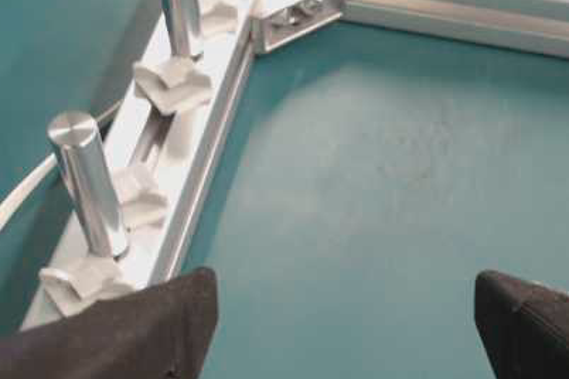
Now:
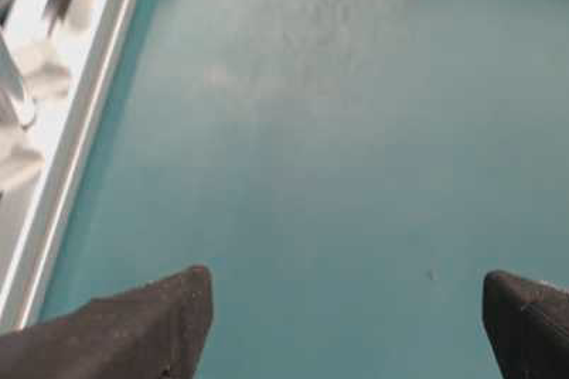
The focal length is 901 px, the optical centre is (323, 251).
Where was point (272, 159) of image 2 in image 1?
[365, 298]
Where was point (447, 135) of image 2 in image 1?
[550, 282]
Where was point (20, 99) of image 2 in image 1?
[114, 227]
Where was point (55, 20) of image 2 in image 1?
[152, 145]
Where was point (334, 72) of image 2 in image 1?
[432, 209]
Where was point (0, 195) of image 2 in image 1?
hidden
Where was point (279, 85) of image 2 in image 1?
[374, 220]
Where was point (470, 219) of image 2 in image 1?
out of view
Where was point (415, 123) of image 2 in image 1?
[516, 268]
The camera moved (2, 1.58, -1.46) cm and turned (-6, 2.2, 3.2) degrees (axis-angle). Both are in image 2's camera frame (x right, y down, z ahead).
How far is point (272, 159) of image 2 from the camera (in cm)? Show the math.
Same point in image 1: (365, 298)
Lens distortion: small
With the camera's turn undone = (365, 298) rotated by (6, -2.2, -3.2) degrees = (330, 202)
Disparity in x = 330 - 272 = 58 px
Pixels from centre = 330 - 323 = 7 px
Depth = (focal length * move right - pixels from centre * move ahead) / disparity = (901 * 2 - 7 * (-1.46)) / 58 = (1802 - (-10.22)) / 58 = 1812.22 / 58 = 31.2 cm
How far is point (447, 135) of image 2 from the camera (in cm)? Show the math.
Same point in image 1: (550, 282)
Lens distortion: small
With the camera's turn undone = (550, 282) rotated by (6, -2.2, -3.2) degrees = (513, 176)
Disparity in x = 513 - 447 = 66 px
Pixels from centre = 513 - 323 = 190 px
Depth = (focal length * move right - pixels from centre * move ahead) / disparity = (901 * 2 - 190 * (-1.46)) / 66 = (1802 - (-277.4)) / 66 = 2079.4 / 66 = 31.5 cm
